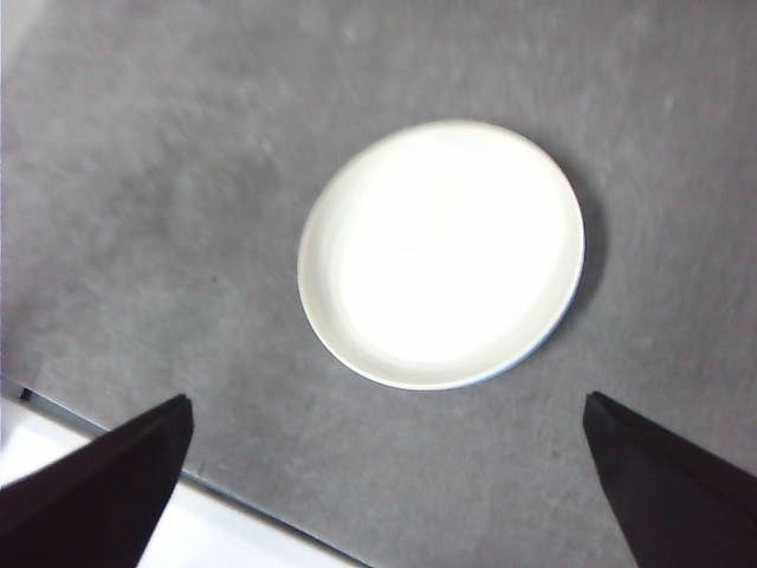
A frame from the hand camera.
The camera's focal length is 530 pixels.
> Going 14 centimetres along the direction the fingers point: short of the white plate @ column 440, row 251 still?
yes
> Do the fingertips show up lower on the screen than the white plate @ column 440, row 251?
yes
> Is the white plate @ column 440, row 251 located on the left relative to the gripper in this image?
no
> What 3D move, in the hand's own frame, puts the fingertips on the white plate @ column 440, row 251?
right: 3.9 centimetres; down: 5.1 centimetres; forward: 27.7 centimetres
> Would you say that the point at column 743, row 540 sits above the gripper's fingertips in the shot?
no
